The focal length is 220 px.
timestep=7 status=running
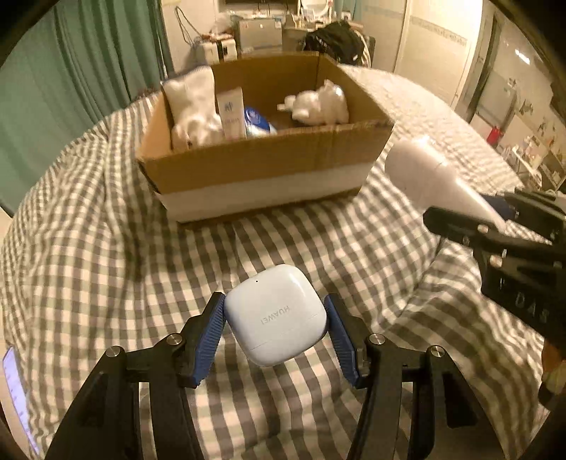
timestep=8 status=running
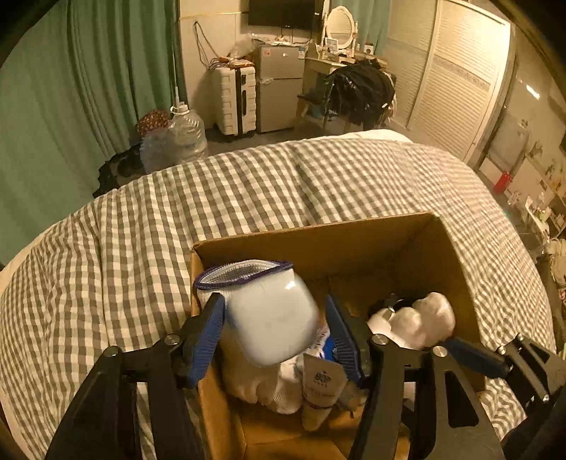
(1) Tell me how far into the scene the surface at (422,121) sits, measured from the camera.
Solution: 1796 millimetres
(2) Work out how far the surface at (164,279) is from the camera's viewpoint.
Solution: 209 millimetres
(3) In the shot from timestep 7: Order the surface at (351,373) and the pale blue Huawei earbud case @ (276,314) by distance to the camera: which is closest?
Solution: the surface at (351,373)
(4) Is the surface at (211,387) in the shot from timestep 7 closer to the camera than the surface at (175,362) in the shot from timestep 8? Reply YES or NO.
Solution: NO
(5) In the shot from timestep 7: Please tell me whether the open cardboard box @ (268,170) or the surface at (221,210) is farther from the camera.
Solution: the surface at (221,210)
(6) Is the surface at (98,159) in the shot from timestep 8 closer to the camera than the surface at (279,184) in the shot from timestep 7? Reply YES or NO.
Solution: NO
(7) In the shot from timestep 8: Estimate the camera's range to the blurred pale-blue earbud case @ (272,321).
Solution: 109 millimetres
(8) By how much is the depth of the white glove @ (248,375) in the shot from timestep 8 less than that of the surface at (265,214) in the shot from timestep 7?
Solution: 93 millimetres
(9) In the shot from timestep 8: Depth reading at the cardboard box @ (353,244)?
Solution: 186 millimetres
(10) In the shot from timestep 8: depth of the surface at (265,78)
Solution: 1315 millimetres
